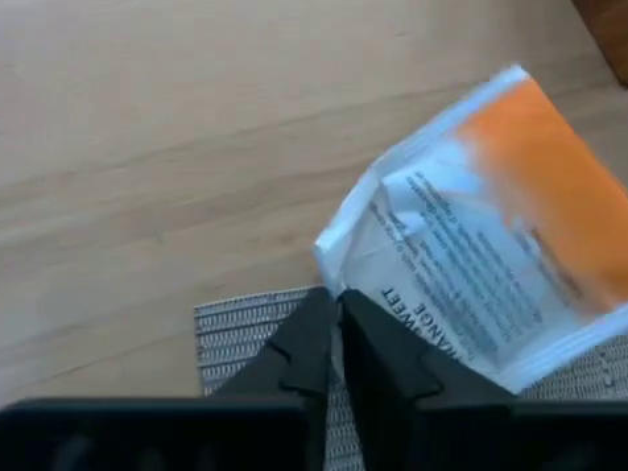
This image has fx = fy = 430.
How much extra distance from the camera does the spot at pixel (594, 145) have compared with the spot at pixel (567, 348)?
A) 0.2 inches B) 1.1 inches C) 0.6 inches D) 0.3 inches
B

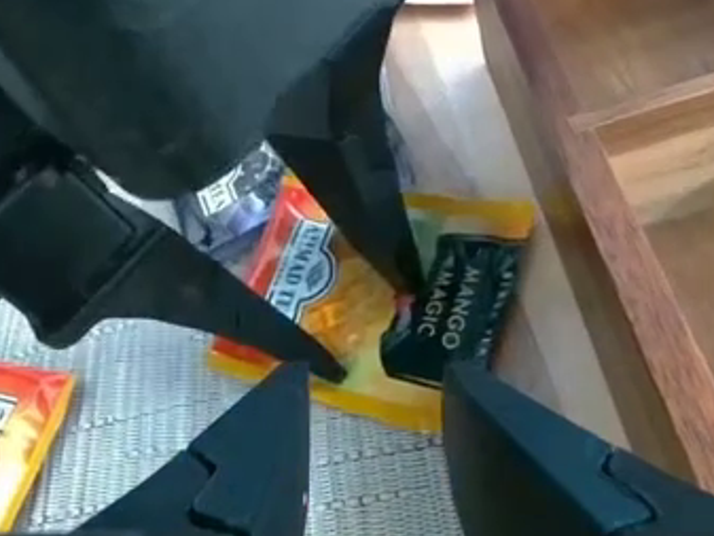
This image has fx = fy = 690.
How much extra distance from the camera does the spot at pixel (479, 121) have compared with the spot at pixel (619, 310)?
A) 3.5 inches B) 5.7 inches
A

